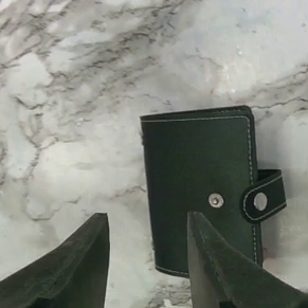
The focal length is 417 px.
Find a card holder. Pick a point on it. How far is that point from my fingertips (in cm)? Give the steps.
Where the fingertips would meet: at (146, 223), depth ≈ 14.9 cm
Card holder: at (203, 183), depth ≈ 24.6 cm
Ahead = object depth − fingertip depth = 24.6 − 14.9 = 9.7 cm
Right of the fingertips ≈ 3.0 cm
Down from the fingertips ≈ -1.1 cm
Straight-line distance = √(ahead² + right² + down²) = √(9.7² + 3.0² + (-1.1)²) = 10.2 cm
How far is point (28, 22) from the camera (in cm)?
30.9
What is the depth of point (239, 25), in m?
0.249
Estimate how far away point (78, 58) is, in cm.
29.7
